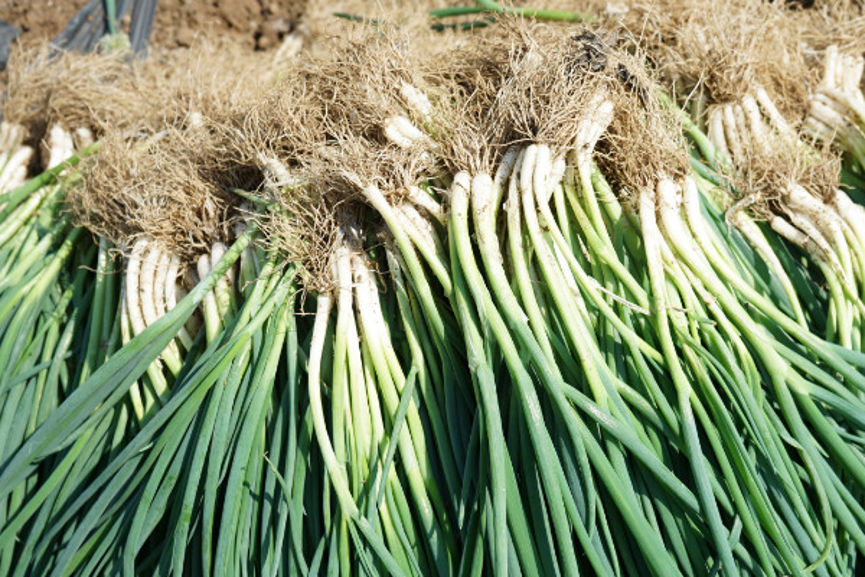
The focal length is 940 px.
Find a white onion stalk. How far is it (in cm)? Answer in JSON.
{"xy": [671, 349], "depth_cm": 75.2}
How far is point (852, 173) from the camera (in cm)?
95.1
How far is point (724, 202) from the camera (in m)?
0.897
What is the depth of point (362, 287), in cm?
82.7
